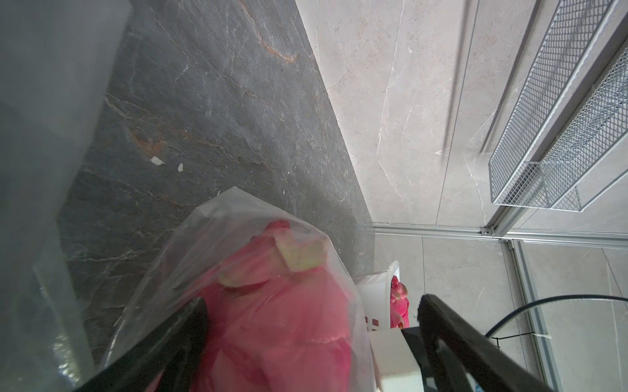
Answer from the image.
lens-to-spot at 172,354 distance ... 75mm
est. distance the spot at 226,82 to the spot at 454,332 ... 198mm
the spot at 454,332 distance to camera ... 74mm
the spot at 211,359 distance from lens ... 88mm
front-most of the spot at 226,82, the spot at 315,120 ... the spot at 226,82
